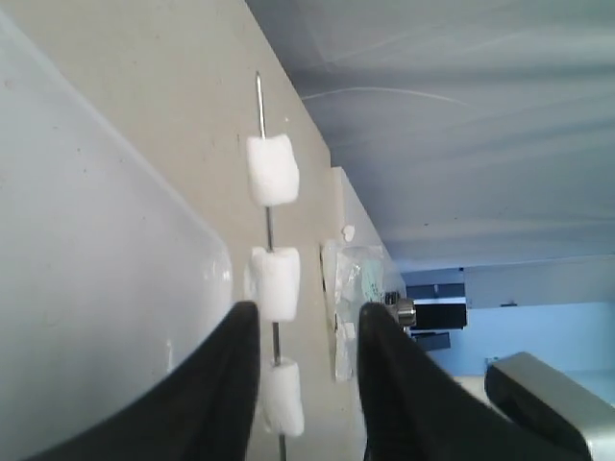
Report the depth value at pixel <603, 308>.
[A] 5981 mm [B] 3825 mm
Answer:
[B] 3825 mm
Where along the depth axis is pixel <593, 151>, counting from the camera?
[A] 1090 mm [B] 380 mm [C] 1847 mm [D] 644 mm
Answer:
[A] 1090 mm
What distance separates pixel <521, 274> from the camera?
[A] 3682 mm [B] 2177 mm
Answer:
[A] 3682 mm
distance pixel <593, 151> and pixel <375, 254>
[A] 627 mm [B] 302 mm
Answer:
[A] 627 mm
